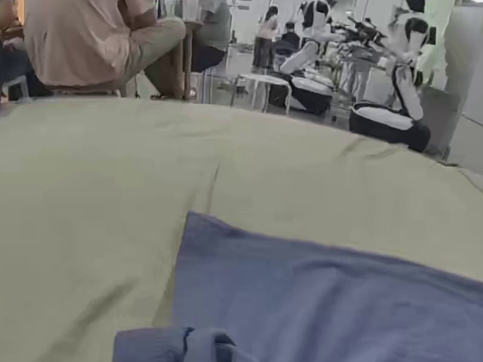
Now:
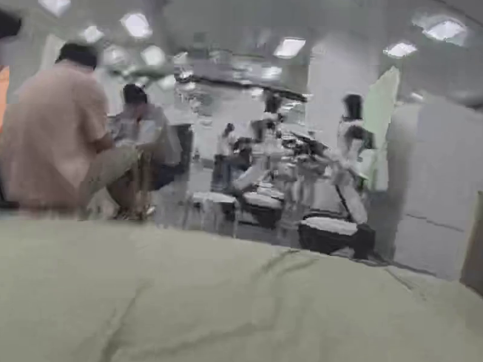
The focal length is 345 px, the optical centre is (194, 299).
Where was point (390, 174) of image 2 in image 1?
[449, 74]
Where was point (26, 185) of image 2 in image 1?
[60, 70]
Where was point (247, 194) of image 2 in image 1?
[294, 79]
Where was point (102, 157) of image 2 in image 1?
[144, 35]
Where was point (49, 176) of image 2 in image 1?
[86, 58]
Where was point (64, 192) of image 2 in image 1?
[103, 75]
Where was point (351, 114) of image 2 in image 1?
[411, 7]
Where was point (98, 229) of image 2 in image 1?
[149, 109]
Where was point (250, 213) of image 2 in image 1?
[298, 98]
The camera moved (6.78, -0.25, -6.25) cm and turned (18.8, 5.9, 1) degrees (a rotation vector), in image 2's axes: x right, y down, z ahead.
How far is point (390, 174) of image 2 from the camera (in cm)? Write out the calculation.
Same point in image 1: (449, 74)
Lens distortion: too large to triangulate
Estimated depth ≈ 301.1 cm
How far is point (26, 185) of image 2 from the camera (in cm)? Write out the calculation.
Same point in image 1: (60, 70)
Lens distortion: too large to triangulate
Estimated depth ≈ 121.9 cm
